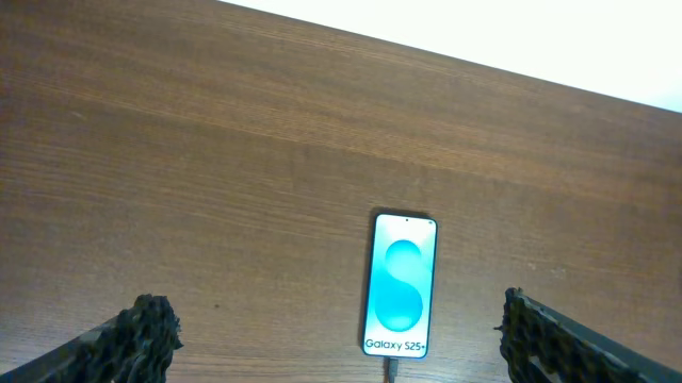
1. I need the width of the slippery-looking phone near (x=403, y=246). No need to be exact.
approx. 7cm
